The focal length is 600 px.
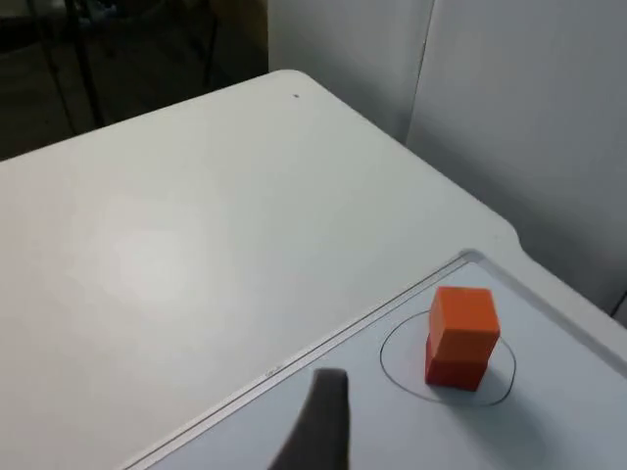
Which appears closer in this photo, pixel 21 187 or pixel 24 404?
pixel 24 404

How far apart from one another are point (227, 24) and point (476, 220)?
5.116ft

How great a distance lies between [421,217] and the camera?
0.780 meters

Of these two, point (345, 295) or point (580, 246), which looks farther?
point (580, 246)

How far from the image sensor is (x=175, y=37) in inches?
105.60

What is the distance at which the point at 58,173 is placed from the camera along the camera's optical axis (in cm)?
79.9

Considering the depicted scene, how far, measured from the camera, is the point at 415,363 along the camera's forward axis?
0.611 meters

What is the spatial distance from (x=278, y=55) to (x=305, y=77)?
7.53 inches

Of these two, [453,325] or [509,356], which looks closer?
[453,325]

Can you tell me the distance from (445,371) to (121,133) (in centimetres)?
57.7

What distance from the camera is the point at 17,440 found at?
53.9 centimetres

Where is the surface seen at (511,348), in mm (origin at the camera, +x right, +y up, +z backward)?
(210, -101, -631)

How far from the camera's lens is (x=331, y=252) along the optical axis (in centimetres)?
72.6

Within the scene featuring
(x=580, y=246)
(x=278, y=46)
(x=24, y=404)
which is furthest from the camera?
(x=278, y=46)

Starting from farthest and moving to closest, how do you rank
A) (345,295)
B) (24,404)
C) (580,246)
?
(580,246)
(345,295)
(24,404)

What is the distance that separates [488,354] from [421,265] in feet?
0.629

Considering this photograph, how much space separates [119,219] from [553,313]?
52.5 cm

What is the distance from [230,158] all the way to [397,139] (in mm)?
291

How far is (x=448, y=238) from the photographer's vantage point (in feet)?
2.477

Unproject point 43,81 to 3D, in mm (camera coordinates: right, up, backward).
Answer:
(-1058, 673, -2373)

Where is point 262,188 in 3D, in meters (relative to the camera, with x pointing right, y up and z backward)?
(-0.068, 0.086, -0.802)

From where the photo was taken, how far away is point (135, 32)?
8.826 ft

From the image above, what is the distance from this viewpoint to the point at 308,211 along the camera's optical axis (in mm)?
776
